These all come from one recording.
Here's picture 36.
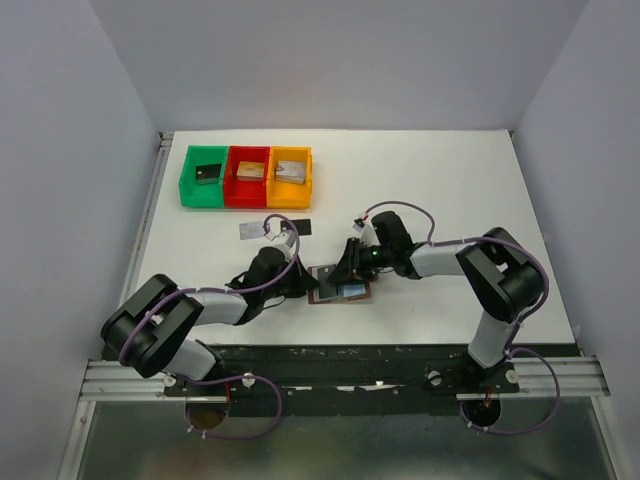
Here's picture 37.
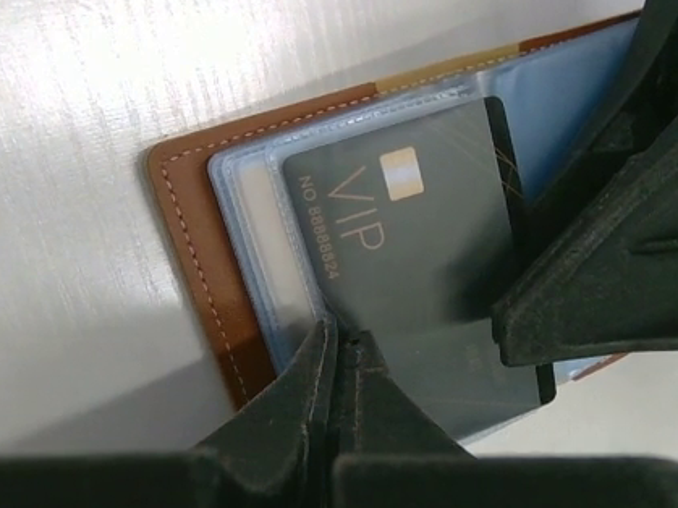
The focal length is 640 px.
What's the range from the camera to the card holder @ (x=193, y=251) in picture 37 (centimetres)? It's 14.0 centimetres away.
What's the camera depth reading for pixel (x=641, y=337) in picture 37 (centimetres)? Roughly 13.5 centimetres.
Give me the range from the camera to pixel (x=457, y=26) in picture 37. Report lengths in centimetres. Approximately 18.7 centimetres.
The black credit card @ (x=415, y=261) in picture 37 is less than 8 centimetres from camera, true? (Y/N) N
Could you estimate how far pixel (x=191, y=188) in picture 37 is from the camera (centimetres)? It's roughly 13.9 centimetres from the lens.
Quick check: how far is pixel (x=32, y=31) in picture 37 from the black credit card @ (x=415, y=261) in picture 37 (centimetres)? Just about 9.0 centimetres.
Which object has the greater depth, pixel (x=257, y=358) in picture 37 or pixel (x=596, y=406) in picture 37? Farther: pixel (x=596, y=406) in picture 37
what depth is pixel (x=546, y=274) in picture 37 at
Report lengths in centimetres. About 13.3 centimetres.
